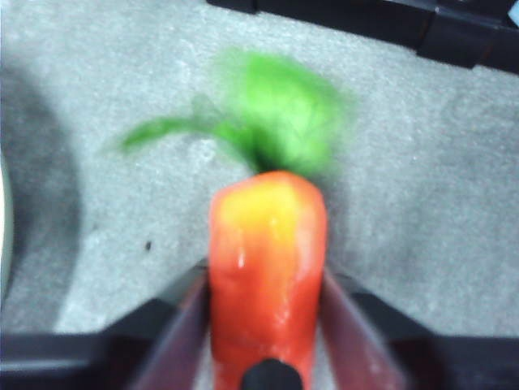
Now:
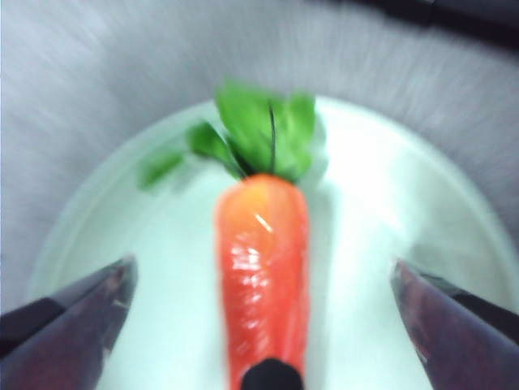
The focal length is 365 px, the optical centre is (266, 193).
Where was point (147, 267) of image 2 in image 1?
out of view
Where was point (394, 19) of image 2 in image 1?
out of view
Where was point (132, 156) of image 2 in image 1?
out of view
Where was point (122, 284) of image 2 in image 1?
on the gripper
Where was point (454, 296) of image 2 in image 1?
on the gripper
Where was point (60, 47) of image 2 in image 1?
out of view
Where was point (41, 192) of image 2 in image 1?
out of view
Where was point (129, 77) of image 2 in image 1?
out of view
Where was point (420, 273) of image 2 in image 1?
on the gripper
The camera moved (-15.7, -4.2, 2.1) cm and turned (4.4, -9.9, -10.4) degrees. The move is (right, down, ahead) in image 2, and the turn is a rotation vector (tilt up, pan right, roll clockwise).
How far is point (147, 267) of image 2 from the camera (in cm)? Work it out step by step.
In image 1: out of view, so can't triangulate
Estimated depth ≈ 18.7 cm
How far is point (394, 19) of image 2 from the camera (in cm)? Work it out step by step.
In image 1: out of view, so can't triangulate
Estimated depth ≈ 19.9 cm
